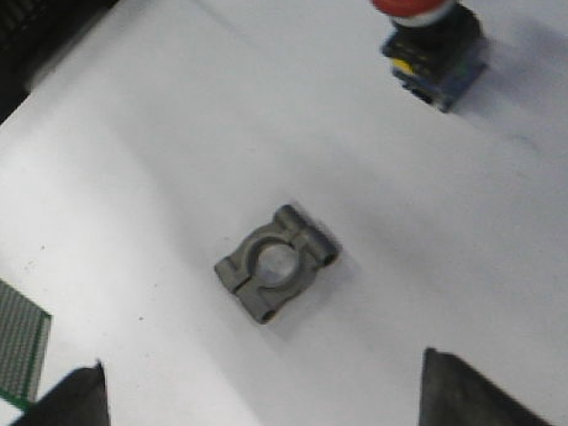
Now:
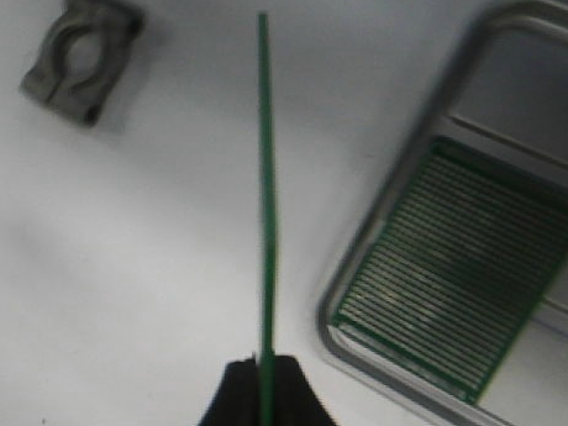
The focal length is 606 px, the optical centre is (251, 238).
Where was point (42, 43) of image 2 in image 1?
[242, 236]
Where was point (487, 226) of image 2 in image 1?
out of view
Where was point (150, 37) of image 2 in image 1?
[338, 271]
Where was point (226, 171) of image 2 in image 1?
[372, 417]
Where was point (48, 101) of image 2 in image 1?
[235, 292]
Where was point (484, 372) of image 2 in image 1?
out of view
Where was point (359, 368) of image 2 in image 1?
out of view
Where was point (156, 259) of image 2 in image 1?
out of view
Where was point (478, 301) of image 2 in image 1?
out of view
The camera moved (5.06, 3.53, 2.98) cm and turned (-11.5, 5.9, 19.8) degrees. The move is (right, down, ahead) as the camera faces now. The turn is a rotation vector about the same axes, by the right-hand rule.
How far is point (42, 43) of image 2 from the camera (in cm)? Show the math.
Same point in image 1: (242, 236)
Lens distortion: small
With the camera's turn undone = (242, 236) rotated by (11.5, -5.9, -19.8) degrees = (158, 129)
Shift in x = 158 - 42 = 116 px
Pixels from centre = 158 - 251 = -93 px
Depth = (focal length * move right - pixels from centre * move ahead) / shift = (606 * 5.06 - (-93) * 2.98) / 116 = (3066.36 - (-277.14)) / 116 = 3343.5 / 116 = 28.8 cm
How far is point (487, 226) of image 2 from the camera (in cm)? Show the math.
Same point in image 1: out of view, so can't triangulate
Estimated depth: about 21.6 cm
